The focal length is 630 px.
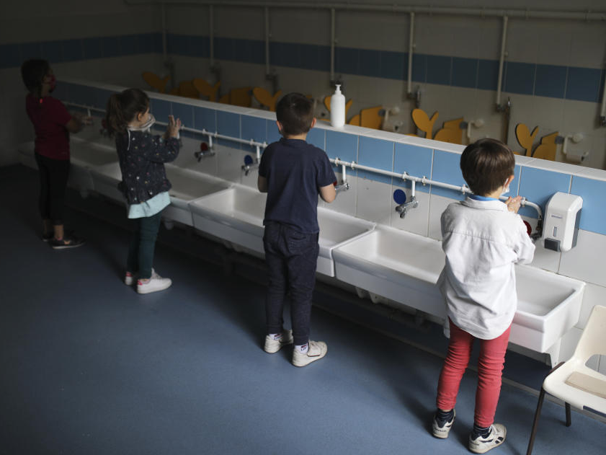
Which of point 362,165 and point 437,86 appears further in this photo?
point 437,86

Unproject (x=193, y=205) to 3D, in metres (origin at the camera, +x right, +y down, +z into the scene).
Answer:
(-0.61, -0.12, 3.51)

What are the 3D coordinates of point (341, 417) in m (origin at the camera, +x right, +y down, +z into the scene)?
(0.16, 0.79, 2.61)

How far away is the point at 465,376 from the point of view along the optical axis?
2.88 m

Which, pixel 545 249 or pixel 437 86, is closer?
pixel 545 249

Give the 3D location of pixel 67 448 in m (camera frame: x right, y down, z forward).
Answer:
(-0.92, 0.86, 2.46)

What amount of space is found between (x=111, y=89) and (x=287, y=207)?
2.40 meters

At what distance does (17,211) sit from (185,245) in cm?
160

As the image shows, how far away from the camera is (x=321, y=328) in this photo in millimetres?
3289

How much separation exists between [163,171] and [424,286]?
5.50 ft

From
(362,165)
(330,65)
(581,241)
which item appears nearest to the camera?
(581,241)

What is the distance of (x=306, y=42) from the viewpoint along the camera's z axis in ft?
18.2

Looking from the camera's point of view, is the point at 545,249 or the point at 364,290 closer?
the point at 545,249

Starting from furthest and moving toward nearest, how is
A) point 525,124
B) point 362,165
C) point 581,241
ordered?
point 525,124, point 362,165, point 581,241

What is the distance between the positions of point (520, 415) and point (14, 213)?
404cm

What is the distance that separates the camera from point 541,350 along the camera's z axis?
7.62 feet

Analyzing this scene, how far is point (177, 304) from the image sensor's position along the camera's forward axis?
11.7 feet

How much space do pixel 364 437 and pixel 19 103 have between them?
196 inches

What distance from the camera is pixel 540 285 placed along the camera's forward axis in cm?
261

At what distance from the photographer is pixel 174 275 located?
12.8ft

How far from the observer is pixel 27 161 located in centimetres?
476

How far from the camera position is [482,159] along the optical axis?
2.08 m

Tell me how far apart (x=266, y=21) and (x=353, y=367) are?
382 centimetres
